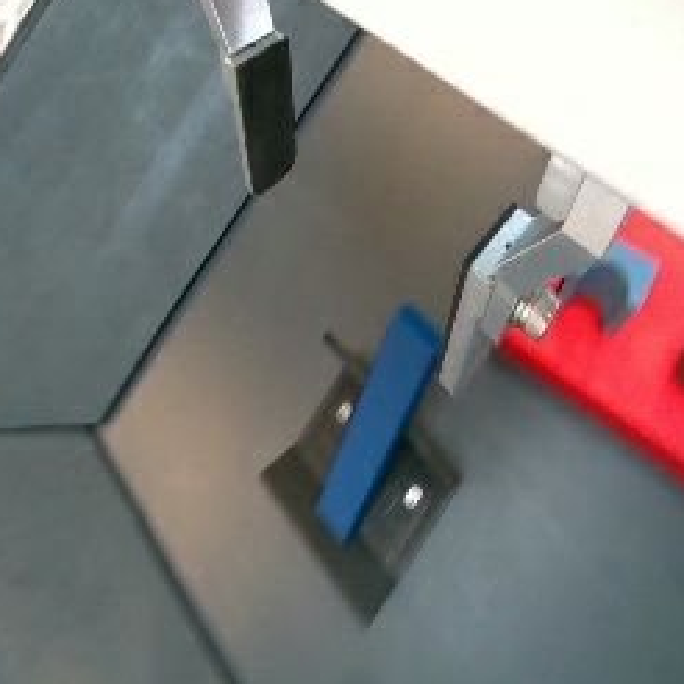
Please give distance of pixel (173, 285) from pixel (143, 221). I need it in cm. Close to 5.4 cm.
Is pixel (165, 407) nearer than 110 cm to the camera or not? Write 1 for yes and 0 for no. 1
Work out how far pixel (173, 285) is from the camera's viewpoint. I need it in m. About 0.432 m from the camera.
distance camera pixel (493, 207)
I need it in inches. I'd say 14.6 in.
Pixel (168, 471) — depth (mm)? Looks like 416 mm.
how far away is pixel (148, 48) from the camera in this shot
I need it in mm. About 385 mm from the camera.
